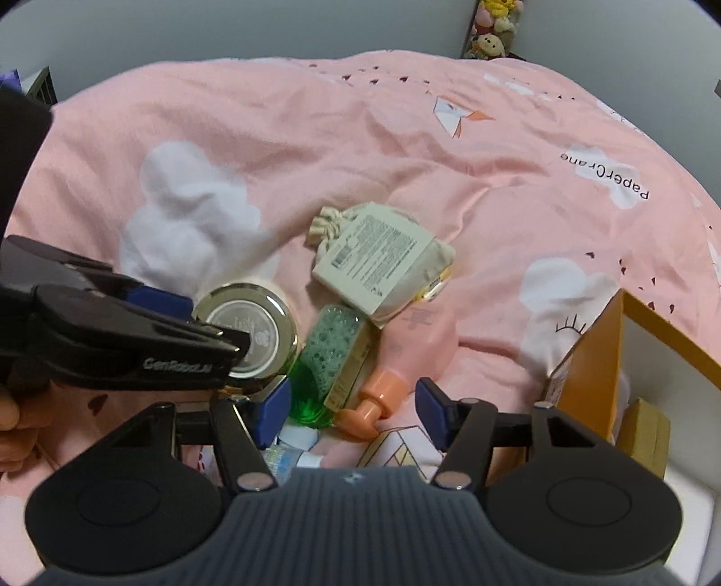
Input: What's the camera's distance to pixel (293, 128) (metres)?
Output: 0.252 m, roughly.
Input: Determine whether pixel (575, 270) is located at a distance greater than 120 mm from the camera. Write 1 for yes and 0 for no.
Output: 1
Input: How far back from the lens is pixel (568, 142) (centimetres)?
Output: Its depth is about 45.0 cm.
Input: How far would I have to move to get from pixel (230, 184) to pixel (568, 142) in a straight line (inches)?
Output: They're about 21.6 in apart.
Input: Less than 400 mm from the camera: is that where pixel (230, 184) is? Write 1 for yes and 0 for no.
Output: 1
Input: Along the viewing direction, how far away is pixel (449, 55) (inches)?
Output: It's about 61.9 in away.
